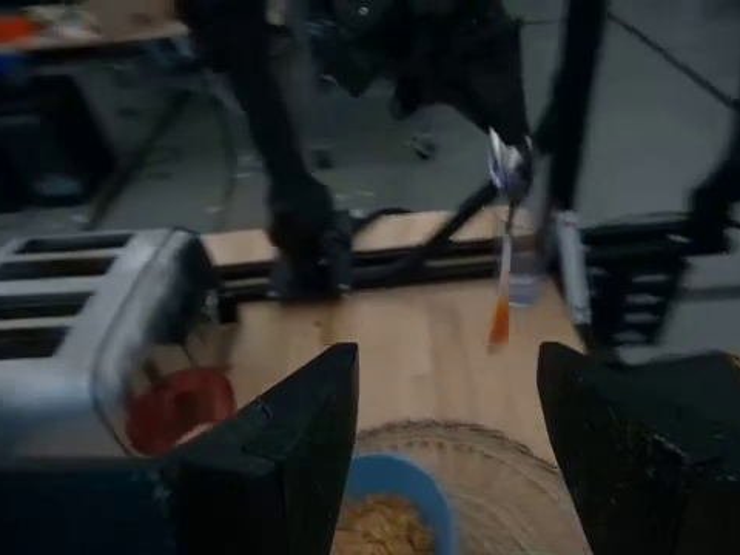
Euclidean the surface at 215,47–the surface at 703,455 (mm) = 595
the surface at 215,47 range from camera (mm) = 547
depth to the surface at 495,316 (mm) = 665
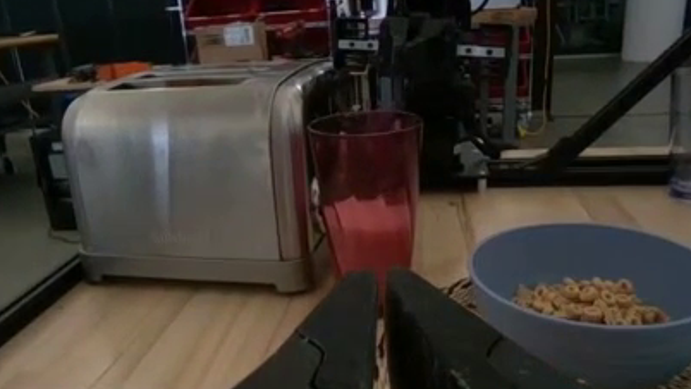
Euclidean the surface at 73,226–the surface at 544,133 (mm) = 3452
the surface at 73,226 range from camera (mm) = 3060
depth to the surface at 121,271 (mm) = 533
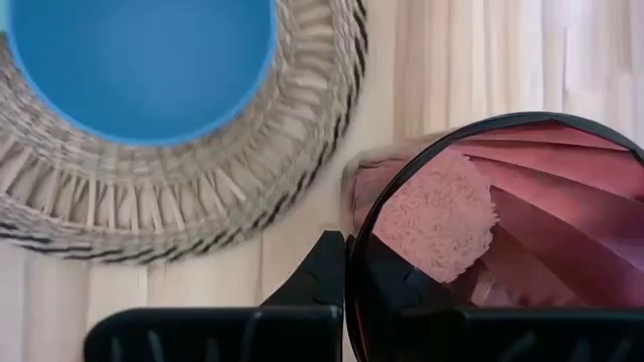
Euclidean the surface at 57,201–the surface at 25,232 (mm) = 33
the surface at 391,328 range from camera (mm) = 66
depth to the surface at 25,232 (mm) = 252
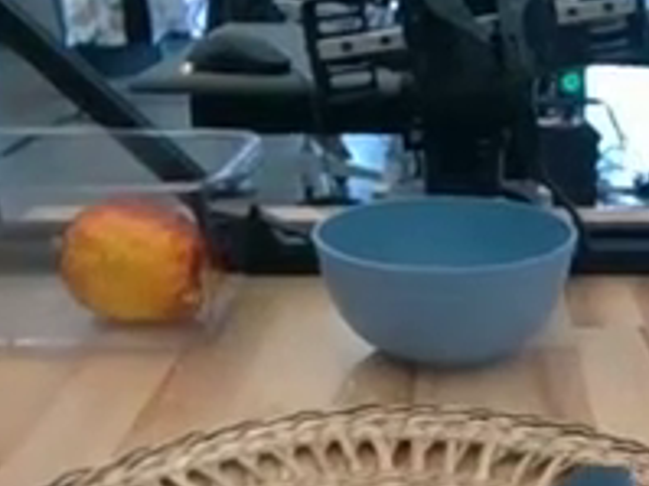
Euclidean the surface at 92,141–the surface at 373,311 (mm) = 280
the surface at 494,14 range from camera (mm) = 563
depth to the surface at 92,141 (mm) = 772
